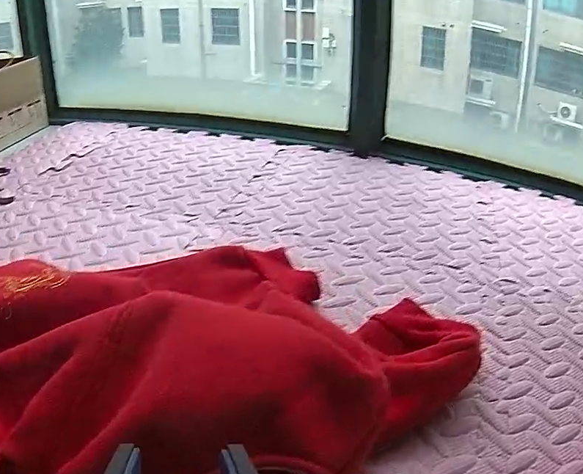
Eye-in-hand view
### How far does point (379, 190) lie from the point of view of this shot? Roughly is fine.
69 centimetres

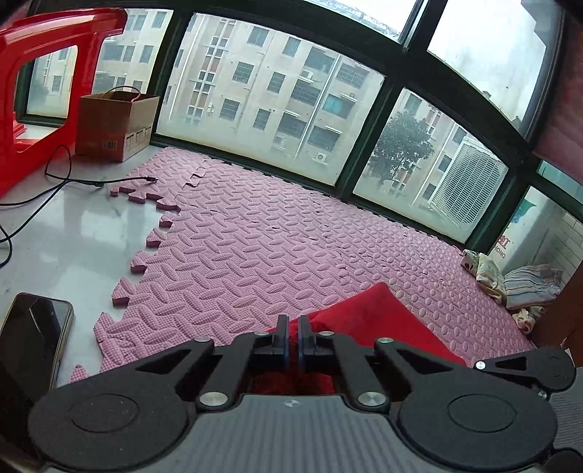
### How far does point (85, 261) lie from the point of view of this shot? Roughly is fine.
26 centimetres

